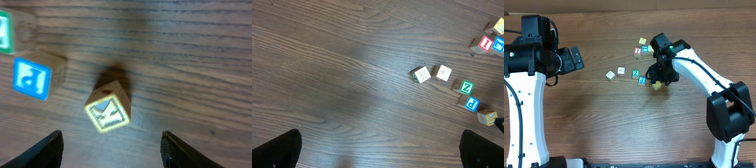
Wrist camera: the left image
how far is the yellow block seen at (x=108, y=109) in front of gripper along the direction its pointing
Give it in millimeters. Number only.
28
